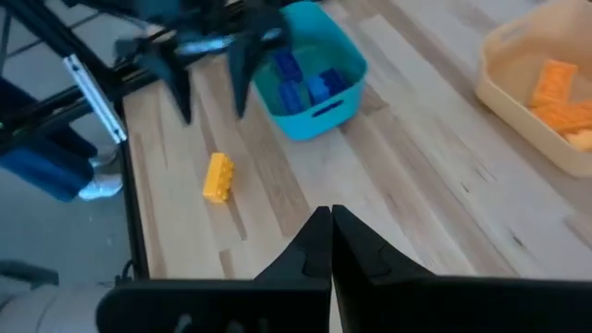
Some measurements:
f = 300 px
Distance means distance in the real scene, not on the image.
d(the point at (222, 133), the point at (407, 193)): 29.7 centimeters
sensor-to-point at (84, 219) distance: 148.6 centimeters
the point at (444, 194) ↔ the point at (84, 219) distance: 169.7 centimeters
the point at (407, 193) depth: 38.0 centimeters
foreground pick, the point at (222, 133) vs the point at (241, 35): The point at (241, 35)
the point at (423, 234) vs the point at (172, 307) closest: The point at (172, 307)
the point at (423, 234) ↔ the point at (172, 307) distance: 36.2 centimeters
